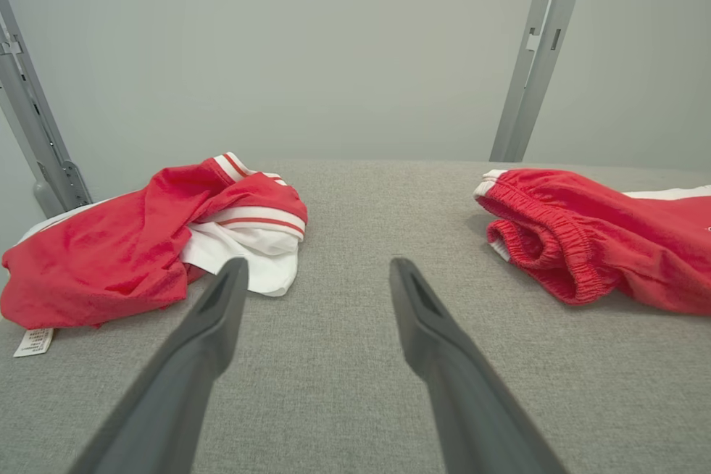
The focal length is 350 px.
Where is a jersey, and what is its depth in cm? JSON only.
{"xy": [134, 247], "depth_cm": 27.9}
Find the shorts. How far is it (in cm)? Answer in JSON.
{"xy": [627, 238], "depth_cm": 23.2}
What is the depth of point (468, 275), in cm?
27.6
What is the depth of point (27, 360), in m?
0.239
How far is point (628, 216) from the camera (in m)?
0.247
